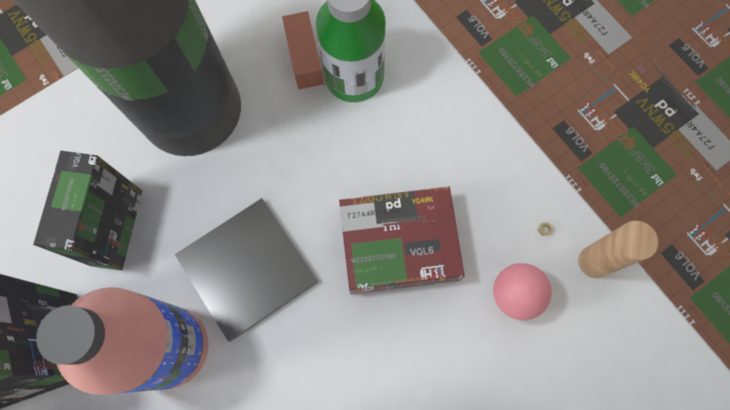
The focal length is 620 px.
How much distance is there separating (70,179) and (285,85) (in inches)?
7.61

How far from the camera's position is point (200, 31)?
0.405 m

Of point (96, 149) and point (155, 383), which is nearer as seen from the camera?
point (155, 383)

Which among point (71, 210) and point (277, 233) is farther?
point (277, 233)

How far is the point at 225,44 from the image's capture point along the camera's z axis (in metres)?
0.544

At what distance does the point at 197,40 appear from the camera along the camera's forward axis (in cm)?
40.2

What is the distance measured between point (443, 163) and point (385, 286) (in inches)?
4.66

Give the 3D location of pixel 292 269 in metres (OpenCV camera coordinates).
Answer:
(-0.057, 0.051, 0.482)

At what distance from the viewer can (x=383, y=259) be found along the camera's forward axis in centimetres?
46.3

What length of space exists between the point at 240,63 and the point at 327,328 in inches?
9.51

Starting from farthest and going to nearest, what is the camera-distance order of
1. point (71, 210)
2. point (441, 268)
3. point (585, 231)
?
1. point (585, 231)
2. point (441, 268)
3. point (71, 210)

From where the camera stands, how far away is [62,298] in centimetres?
46.0

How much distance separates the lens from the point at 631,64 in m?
1.306

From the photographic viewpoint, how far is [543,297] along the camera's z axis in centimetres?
44.3

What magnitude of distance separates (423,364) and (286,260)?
13.3 cm

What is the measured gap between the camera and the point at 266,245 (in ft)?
1.599

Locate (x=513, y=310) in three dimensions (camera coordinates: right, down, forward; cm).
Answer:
(10.8, 7.6, 44.7)
